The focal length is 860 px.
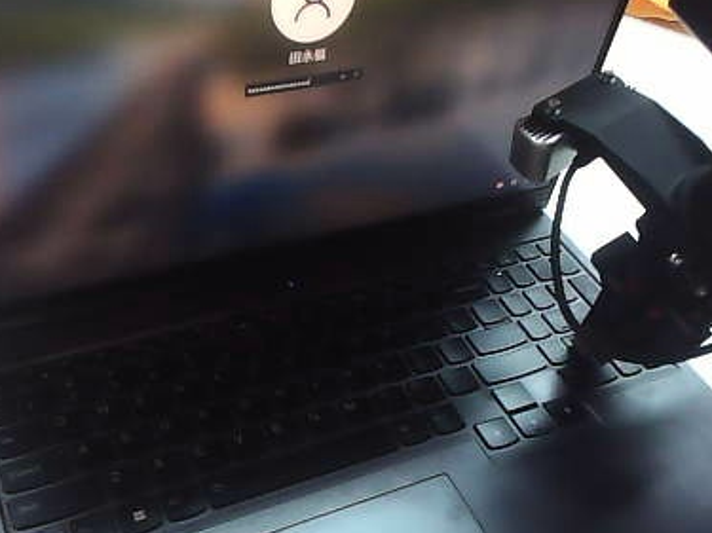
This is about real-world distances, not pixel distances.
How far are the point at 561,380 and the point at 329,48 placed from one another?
7.99 inches

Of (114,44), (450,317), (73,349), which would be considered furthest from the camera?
(450,317)

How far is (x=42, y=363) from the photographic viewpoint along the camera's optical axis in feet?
1.332

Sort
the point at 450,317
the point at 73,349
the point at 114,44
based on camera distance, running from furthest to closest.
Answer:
the point at 450,317 > the point at 73,349 > the point at 114,44

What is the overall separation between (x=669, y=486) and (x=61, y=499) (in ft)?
0.906

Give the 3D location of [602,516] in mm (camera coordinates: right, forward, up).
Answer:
(111, 388, -113)

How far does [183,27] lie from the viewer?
0.351m

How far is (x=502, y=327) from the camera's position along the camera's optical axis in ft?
1.548

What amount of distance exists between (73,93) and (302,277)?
0.563 feet

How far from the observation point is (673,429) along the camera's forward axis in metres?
0.433

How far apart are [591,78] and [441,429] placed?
0.590 feet

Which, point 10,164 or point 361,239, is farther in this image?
point 361,239

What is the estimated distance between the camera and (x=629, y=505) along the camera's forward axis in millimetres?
395

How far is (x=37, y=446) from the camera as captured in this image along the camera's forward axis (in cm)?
37.2

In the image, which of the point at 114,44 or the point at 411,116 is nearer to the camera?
the point at 114,44

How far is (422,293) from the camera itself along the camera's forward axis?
485mm

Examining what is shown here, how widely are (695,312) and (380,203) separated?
171 millimetres

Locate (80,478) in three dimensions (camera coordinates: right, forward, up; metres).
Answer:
(-0.120, 0.363, -0.092)

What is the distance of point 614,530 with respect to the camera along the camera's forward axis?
1.258ft

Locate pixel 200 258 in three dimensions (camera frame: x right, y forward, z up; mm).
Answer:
(-80, 439, 4)

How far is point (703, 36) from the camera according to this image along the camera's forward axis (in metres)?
0.329

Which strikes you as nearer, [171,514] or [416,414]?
[171,514]
